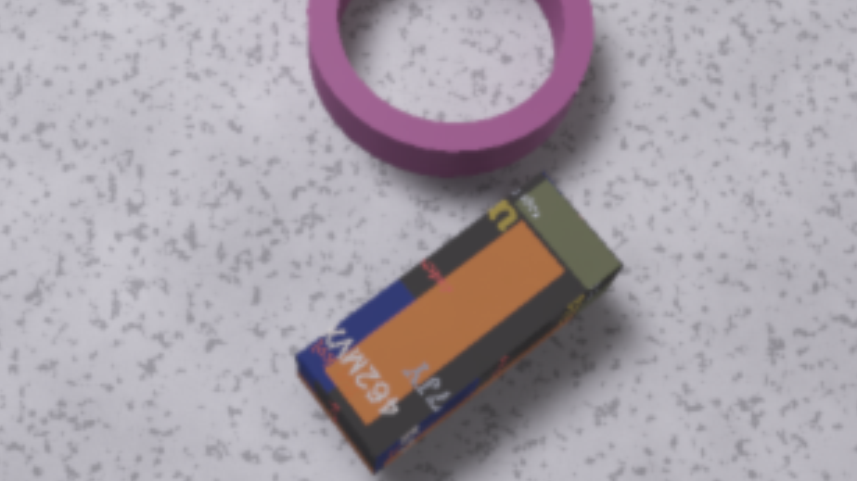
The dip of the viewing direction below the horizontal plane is 72°.
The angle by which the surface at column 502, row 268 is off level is 0°.
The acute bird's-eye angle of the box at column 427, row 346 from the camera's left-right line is 39°.
